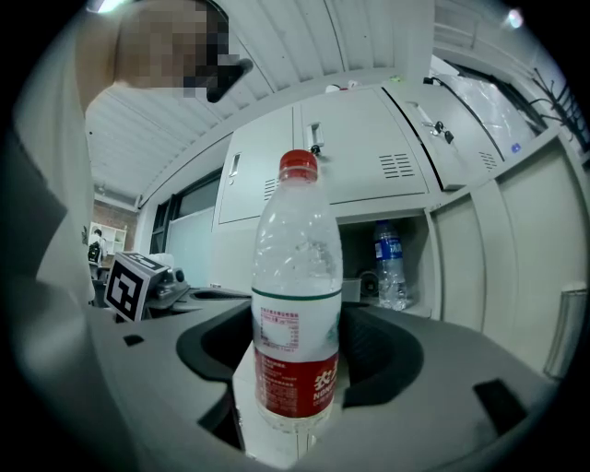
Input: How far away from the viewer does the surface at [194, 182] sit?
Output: 2.026 m
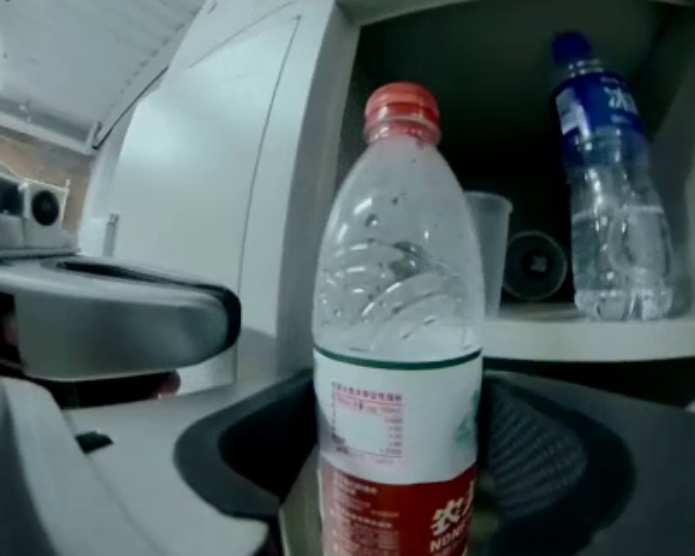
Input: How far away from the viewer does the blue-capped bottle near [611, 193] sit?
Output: 0.100 m
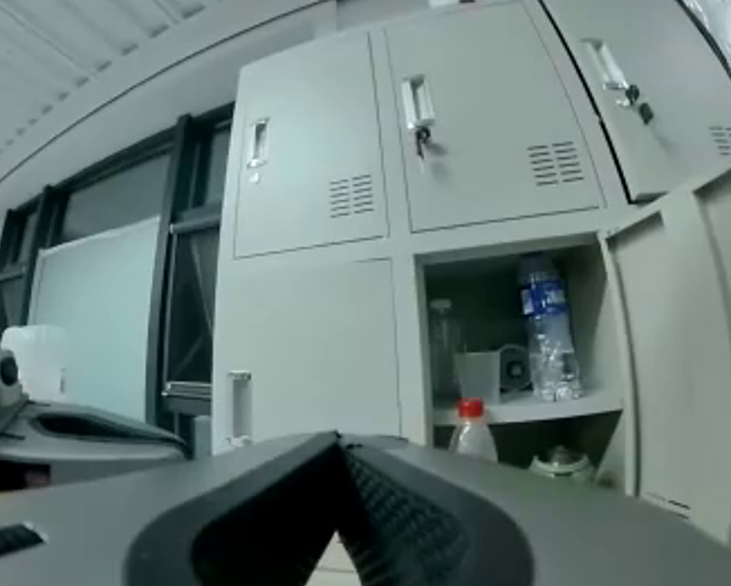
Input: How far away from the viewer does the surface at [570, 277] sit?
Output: 0.536 m
